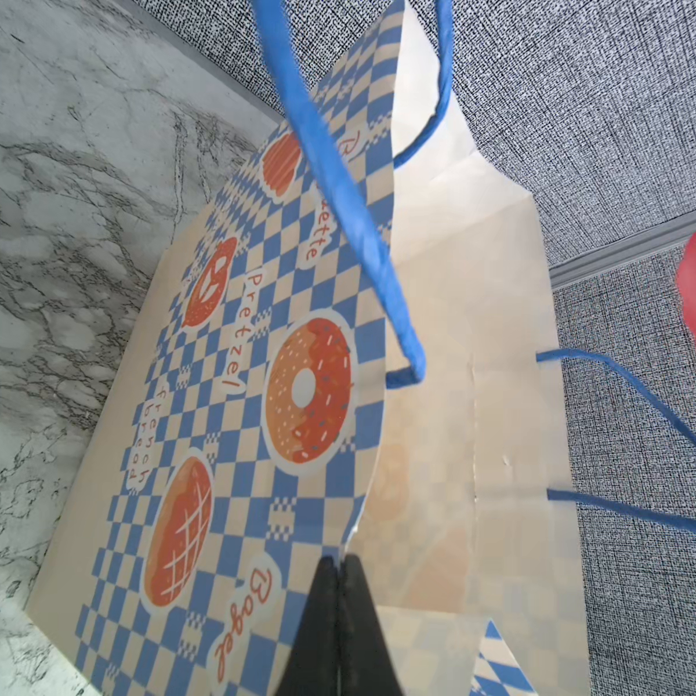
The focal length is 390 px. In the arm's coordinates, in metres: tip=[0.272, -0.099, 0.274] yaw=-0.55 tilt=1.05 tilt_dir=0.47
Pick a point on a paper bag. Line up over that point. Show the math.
Paper bag: at (222, 484)
Where the gripper would land: (80, 529)
Gap right in the image ≈ -0.003 m
Gap up in the image ≈ 0.020 m
Image right, in the arm's axes = (cos(yaw), sin(yaw)) = (cos(-0.55), sin(-0.55)) = (0.853, -0.523)
Image up, in the arm's axes = (-sin(yaw), cos(yaw)) = (0.523, 0.853)
Move = gap right * image right + gap up * image up = -0.003 * (0.853, -0.523) + 0.020 * (0.523, 0.853) = (0.008, 0.019) m
Goal = tip + move = (0.272, -0.099) + (0.008, 0.019) = (0.280, -0.080) m
Length of the move = sqrt(0.008^2 + 0.019^2) = 0.021 m
Already lined up (within 0.02 m)? 0.021 >= 0.02, so no
